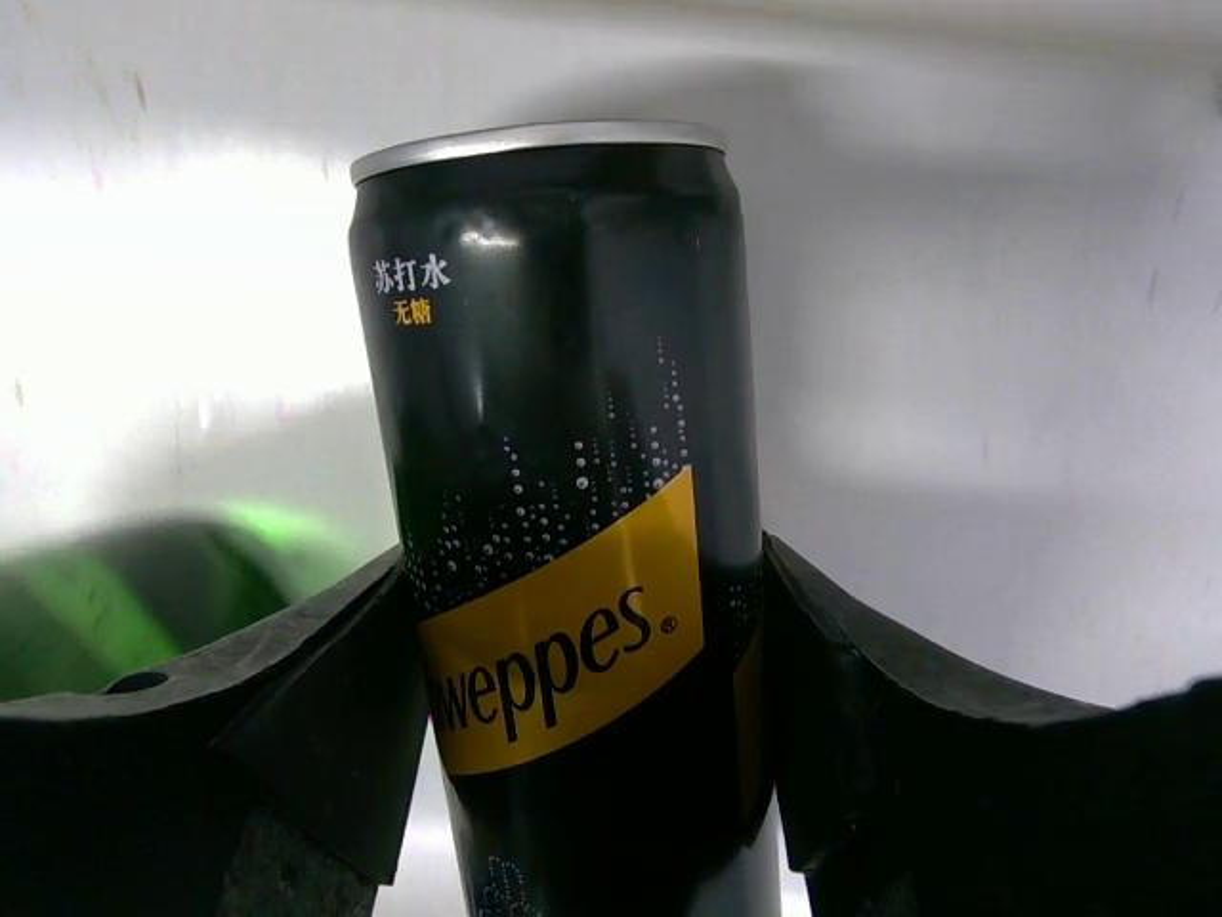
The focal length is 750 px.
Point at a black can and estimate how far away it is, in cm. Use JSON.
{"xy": [548, 268], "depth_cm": 8.9}
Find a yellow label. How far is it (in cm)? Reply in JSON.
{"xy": [548, 658], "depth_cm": 9.9}
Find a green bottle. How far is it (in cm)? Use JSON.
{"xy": [111, 602], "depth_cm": 12.8}
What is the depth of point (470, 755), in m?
0.107
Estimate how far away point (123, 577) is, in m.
0.135
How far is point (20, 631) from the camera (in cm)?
11.6
